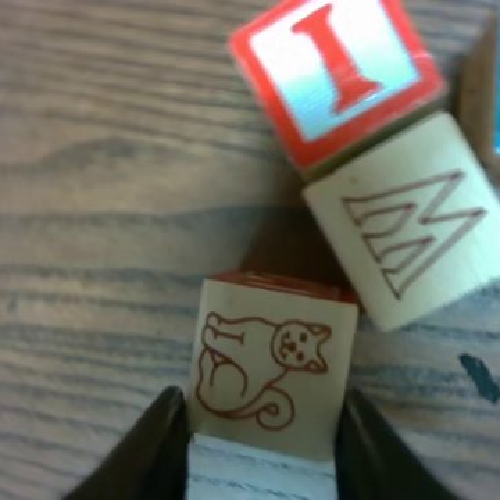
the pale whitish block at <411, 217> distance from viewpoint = 8.0 centimetres.
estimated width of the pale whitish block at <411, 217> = 2.9 centimetres.
